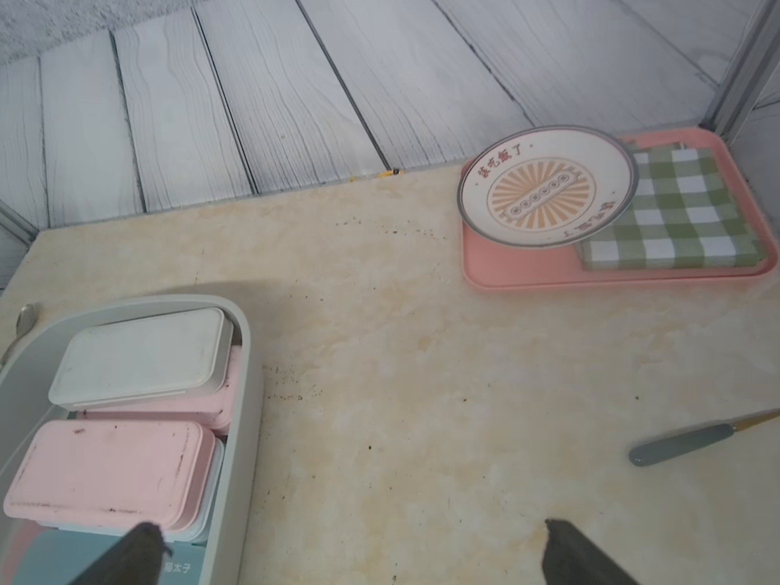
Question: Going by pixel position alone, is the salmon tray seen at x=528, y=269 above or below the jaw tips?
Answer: above

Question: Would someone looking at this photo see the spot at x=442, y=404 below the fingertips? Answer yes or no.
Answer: no

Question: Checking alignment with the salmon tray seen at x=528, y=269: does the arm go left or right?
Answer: right

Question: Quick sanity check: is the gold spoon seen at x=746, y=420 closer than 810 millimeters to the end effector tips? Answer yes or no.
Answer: yes

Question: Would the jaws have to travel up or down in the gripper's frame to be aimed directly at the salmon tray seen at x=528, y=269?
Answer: down

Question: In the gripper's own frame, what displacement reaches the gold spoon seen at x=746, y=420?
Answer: right by 329 millimeters, then down by 140 millimeters, then forward by 194 millimeters

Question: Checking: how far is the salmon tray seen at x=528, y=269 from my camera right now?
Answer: 445 millimeters

